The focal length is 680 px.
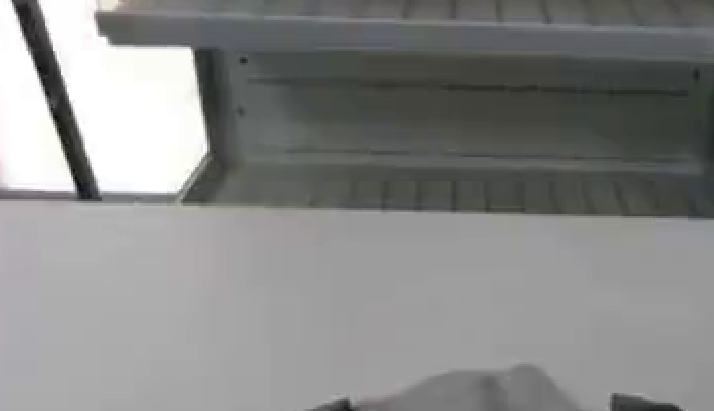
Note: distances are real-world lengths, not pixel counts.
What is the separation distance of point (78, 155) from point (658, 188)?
908 mm

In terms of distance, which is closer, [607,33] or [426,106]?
[607,33]

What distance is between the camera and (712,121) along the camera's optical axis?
3.742 ft

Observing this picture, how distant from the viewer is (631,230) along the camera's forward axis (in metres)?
0.305

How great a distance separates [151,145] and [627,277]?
1.509 meters

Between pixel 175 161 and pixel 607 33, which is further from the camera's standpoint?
pixel 175 161

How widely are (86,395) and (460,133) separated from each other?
1066 millimetres

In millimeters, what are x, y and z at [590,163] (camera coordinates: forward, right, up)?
(1230, 440, 80)

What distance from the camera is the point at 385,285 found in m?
0.281

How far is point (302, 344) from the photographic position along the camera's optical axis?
253 mm

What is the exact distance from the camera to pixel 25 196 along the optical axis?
6.032ft

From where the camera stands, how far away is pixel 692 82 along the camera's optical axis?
1.127m

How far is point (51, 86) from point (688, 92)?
96.9 centimetres

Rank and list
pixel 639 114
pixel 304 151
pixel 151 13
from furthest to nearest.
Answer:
pixel 304 151
pixel 639 114
pixel 151 13

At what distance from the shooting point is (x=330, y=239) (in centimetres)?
31.4

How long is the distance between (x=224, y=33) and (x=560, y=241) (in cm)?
63.8

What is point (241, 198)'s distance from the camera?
1.256 meters

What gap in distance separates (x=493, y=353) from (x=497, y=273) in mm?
50

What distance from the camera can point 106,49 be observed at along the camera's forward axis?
5.139 feet

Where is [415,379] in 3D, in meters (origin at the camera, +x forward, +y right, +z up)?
(0.233, 0.021, -0.061)

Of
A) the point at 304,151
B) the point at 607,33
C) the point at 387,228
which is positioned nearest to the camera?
the point at 387,228

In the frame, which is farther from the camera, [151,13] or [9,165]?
[9,165]

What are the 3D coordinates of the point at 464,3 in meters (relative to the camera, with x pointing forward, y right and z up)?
(0.869, 0.139, 0.254)
